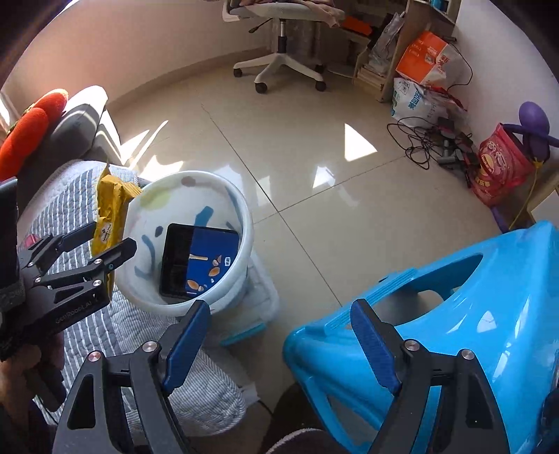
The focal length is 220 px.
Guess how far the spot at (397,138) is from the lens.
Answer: About 777 mm.
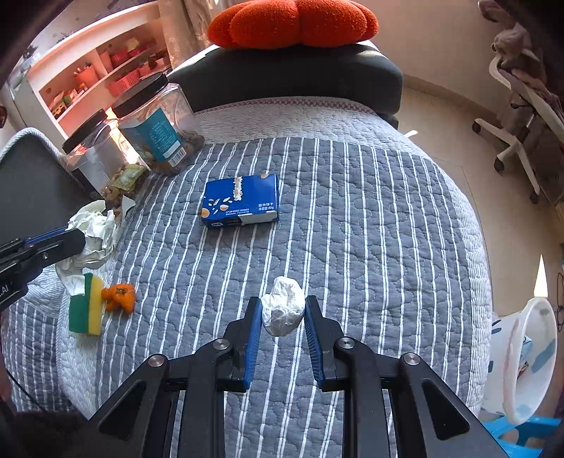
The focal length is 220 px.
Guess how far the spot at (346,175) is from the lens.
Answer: About 270 mm.
